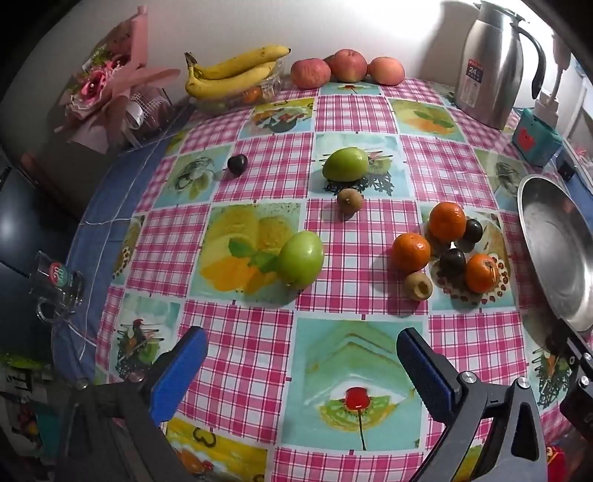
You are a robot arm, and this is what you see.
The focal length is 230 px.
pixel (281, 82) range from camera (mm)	355
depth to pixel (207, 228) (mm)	256
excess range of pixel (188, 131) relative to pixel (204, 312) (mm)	150
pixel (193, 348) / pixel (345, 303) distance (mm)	138
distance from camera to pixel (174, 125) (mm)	405
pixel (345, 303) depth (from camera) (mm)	196
